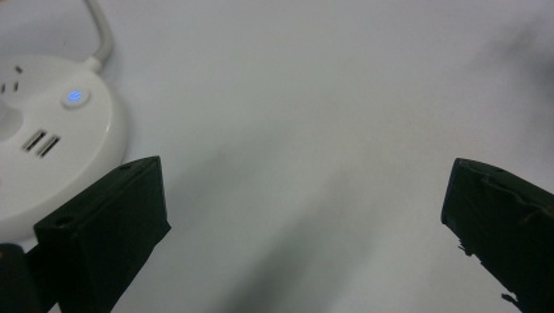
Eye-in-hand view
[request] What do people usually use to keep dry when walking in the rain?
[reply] An umbrella
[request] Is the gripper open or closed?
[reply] Open
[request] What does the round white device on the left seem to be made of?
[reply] Plastic
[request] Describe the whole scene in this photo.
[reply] A pale, mostly bare surface is seen from between two dark gripper fingers, with soft shadows across it. On the left is part of a round white power hub with sockets, two USB ports, a glowing blue button and a grey-white cord.
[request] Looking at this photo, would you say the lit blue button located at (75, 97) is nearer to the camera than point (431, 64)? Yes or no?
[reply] yes
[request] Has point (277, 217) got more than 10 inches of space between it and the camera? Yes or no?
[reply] no
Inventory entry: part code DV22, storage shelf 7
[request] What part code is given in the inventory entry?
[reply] DV22
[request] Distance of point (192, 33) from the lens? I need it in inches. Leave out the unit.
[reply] 9.9
